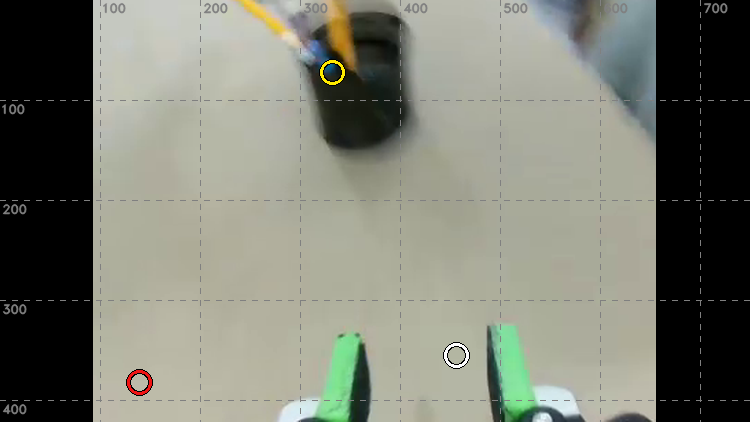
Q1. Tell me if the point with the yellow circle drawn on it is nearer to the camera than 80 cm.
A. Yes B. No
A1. A

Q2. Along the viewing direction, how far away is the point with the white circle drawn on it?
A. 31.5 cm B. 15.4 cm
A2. A

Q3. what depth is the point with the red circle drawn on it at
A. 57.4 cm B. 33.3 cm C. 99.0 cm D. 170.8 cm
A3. B

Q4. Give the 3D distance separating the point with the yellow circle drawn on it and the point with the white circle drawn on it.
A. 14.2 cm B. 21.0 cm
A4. B

